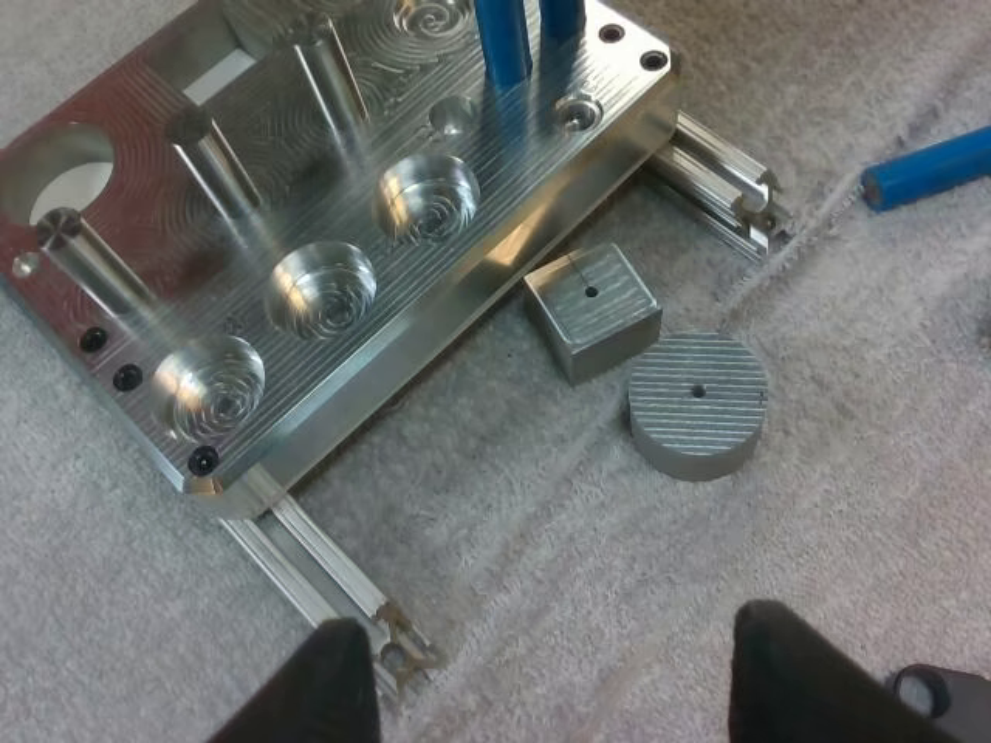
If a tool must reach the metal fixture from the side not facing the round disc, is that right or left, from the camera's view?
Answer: Left.
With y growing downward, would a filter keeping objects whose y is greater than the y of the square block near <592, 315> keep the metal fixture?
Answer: No.
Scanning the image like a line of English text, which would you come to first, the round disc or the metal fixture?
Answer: The metal fixture.
